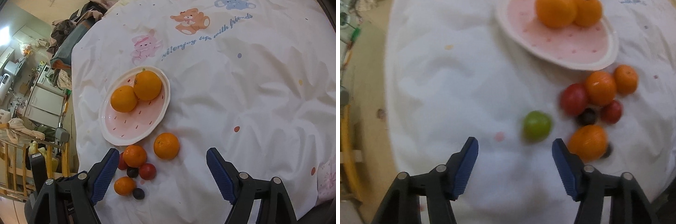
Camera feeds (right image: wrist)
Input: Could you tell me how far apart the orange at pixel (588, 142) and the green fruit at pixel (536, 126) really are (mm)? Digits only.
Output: 55
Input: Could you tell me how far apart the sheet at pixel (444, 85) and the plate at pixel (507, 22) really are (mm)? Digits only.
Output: 111
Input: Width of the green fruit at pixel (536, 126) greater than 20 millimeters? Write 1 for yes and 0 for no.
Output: 1
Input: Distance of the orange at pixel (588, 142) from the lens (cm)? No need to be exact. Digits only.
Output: 12
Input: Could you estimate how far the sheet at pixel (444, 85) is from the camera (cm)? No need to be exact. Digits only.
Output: 15
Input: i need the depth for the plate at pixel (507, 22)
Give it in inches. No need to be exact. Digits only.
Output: 6
